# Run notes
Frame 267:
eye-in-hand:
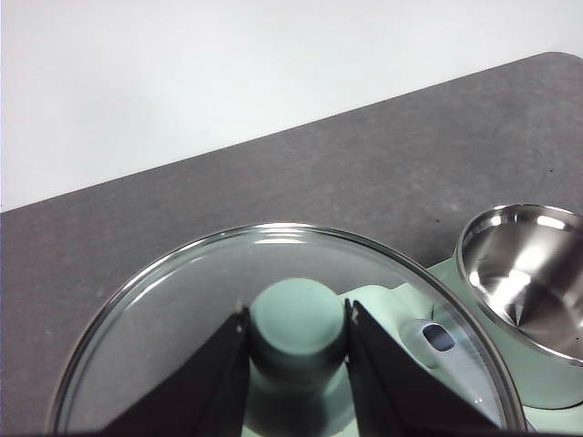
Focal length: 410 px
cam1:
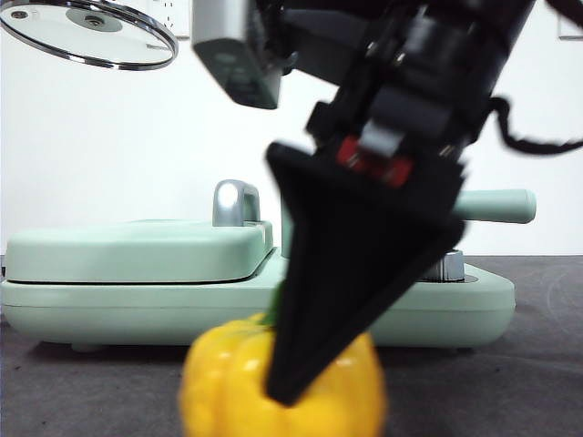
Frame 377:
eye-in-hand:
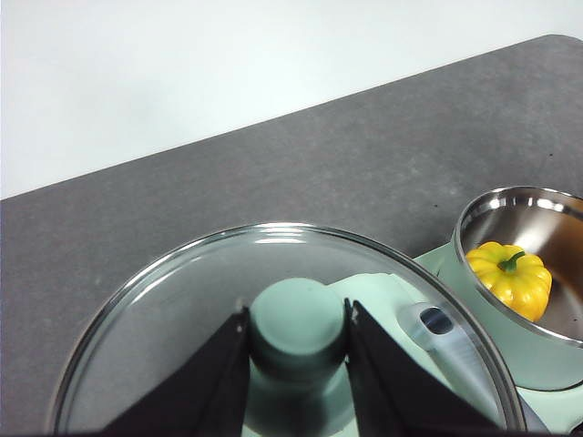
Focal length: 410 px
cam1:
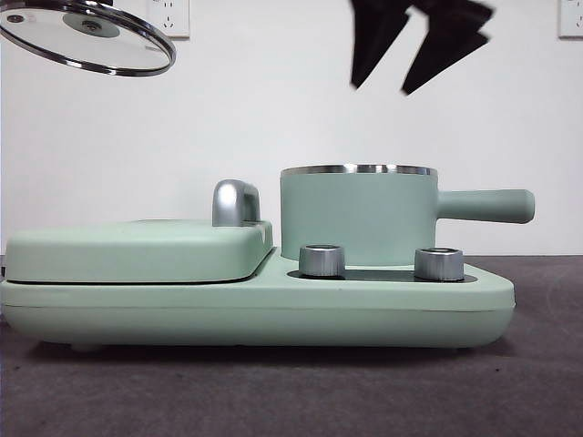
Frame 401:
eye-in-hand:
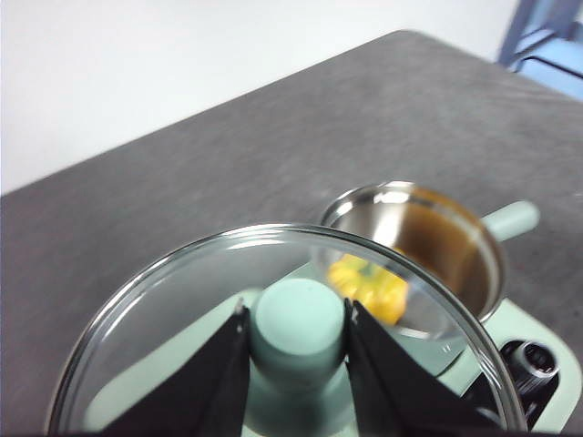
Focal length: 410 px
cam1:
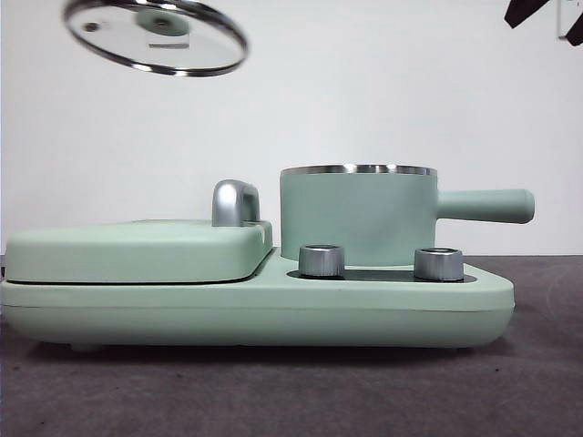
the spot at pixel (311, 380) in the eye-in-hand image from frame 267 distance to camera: 10.9 centimeters
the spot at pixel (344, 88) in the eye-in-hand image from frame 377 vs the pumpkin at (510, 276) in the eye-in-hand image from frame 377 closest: The pumpkin at (510, 276) in the eye-in-hand image from frame 377
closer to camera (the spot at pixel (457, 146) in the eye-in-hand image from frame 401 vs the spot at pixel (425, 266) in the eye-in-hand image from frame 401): The spot at pixel (425, 266) in the eye-in-hand image from frame 401
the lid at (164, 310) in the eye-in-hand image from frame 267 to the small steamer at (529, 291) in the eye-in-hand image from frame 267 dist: 37.3 centimeters
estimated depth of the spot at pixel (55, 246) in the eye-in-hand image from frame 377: 52.0 centimeters
